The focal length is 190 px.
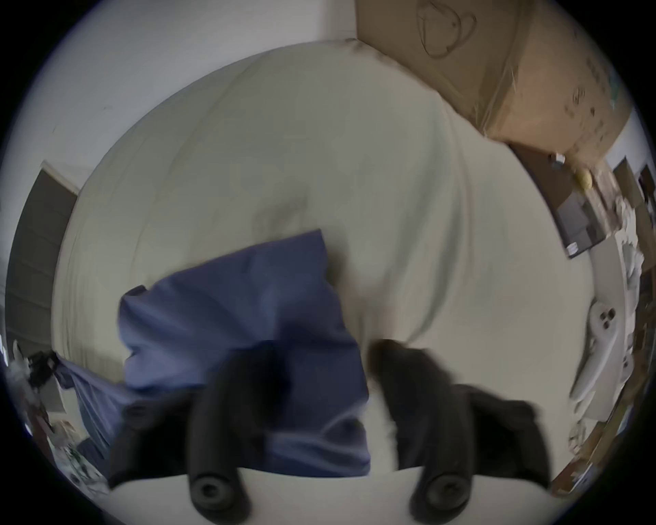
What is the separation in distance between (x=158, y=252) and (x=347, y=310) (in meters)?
0.174

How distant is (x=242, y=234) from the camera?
0.425 ft

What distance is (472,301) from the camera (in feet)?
0.340

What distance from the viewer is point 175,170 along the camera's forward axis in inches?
6.52

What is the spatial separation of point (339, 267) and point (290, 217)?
0.160 feet

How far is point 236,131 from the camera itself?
0.170 meters

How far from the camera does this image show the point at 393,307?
108 millimetres

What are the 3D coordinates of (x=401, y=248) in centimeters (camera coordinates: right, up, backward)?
(4.7, 0.9, -11.7)

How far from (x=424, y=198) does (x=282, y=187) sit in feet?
0.347

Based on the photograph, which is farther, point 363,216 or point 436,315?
point 363,216

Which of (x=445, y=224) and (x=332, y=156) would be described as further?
(x=332, y=156)

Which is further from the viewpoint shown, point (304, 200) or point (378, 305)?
point (304, 200)

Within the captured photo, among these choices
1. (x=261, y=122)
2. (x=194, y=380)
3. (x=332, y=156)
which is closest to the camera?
(x=194, y=380)

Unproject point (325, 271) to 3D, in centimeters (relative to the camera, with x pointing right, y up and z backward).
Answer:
(-0.1, -0.5, -11.6)

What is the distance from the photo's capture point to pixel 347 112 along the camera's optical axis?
163 millimetres

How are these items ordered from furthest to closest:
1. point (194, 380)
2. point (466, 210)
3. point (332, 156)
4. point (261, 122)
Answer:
point (261, 122), point (332, 156), point (466, 210), point (194, 380)

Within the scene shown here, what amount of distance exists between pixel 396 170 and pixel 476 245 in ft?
0.273

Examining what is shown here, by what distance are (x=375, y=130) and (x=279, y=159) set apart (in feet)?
0.303

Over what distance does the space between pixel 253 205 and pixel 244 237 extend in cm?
2.6

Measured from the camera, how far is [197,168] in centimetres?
15.9

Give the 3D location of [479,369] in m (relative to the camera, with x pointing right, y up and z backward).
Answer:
(0.102, -0.071, -0.090)

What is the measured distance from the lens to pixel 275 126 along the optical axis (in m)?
0.164

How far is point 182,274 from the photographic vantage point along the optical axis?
0.118 meters
